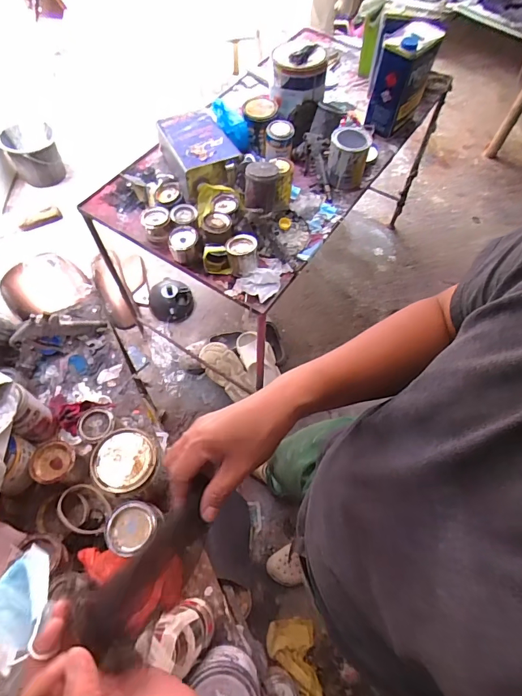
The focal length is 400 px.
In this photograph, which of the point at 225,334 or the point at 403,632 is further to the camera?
the point at 225,334

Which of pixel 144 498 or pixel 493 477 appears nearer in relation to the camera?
pixel 493 477

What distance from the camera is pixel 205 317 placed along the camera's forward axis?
1.790 metres

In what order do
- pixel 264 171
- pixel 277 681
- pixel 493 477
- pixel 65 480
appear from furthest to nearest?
pixel 277 681 > pixel 264 171 > pixel 65 480 > pixel 493 477

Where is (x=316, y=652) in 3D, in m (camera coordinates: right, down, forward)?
(0.168, 0.919, 1.218)

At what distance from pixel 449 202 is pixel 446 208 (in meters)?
0.052

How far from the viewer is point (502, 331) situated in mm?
283

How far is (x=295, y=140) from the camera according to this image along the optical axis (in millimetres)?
1210

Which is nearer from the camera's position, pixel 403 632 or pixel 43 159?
pixel 403 632

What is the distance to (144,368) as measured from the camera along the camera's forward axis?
1.648 metres

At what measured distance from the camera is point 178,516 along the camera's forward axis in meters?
0.377

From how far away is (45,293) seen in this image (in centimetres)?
161.7

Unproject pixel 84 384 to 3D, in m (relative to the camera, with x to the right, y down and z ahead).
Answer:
(-0.364, 0.075, 0.831)

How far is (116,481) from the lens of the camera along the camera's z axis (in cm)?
60.9

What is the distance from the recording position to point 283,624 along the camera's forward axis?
4.073 ft

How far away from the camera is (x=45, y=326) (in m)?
0.800

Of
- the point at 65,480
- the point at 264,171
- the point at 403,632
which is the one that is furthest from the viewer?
the point at 264,171

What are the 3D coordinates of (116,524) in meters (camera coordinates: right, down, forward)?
(-0.212, 0.259, 0.594)

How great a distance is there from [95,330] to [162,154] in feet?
2.096

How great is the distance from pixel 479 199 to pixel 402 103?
1.265 metres

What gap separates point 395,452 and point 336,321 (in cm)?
150.4

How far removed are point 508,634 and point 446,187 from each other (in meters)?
2.470

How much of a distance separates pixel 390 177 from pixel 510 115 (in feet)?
2.185
